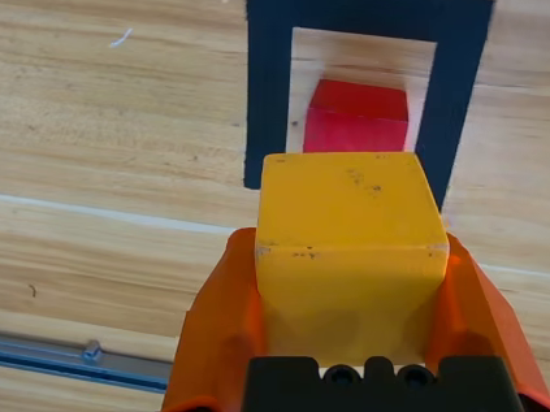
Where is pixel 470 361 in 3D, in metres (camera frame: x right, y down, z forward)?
(0.033, 0.026, 0.082)

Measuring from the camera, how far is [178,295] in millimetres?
317

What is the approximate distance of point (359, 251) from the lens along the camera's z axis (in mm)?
117

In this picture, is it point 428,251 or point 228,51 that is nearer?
point 428,251

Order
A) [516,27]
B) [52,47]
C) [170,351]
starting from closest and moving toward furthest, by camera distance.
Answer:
[516,27], [52,47], [170,351]

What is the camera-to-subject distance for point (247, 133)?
0.253m

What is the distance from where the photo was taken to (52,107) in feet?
0.877

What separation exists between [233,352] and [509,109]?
0.179 metres

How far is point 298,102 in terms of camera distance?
240 mm

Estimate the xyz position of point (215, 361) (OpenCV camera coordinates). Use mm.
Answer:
(-12, 31, 101)

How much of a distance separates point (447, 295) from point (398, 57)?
0.443 feet

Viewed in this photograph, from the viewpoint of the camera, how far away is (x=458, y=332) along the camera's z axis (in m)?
0.105

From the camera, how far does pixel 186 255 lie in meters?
0.300

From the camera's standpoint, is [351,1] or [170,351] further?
[170,351]

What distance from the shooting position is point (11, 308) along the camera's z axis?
352 millimetres

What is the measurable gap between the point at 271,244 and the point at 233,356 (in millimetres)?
27

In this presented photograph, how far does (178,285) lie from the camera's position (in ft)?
1.026

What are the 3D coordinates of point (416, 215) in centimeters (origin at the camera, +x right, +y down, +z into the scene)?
(3.5, 0.2, 12.4)

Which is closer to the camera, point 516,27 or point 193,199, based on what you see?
point 516,27

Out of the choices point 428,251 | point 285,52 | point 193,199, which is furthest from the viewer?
point 193,199

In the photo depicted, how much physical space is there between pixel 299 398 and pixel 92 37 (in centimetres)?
21.7

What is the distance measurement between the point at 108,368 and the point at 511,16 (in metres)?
0.312

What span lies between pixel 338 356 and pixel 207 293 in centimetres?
4.0
